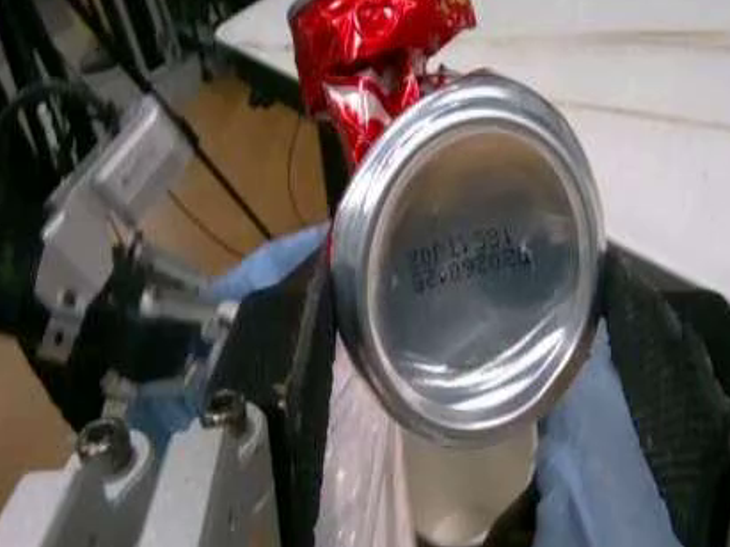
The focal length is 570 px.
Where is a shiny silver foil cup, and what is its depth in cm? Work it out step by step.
Position in the image: (469, 240)
Edges: (333, 259), (601, 259)
Apparent size = 601 - 333 = 268 px
Real size ~ 6.3 cm
Distance = focal length * real size / apparent size = 570 * 6.3 / 268 = 13.4 cm
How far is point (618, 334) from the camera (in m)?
0.133
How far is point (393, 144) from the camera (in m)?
0.122
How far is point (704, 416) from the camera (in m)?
0.094
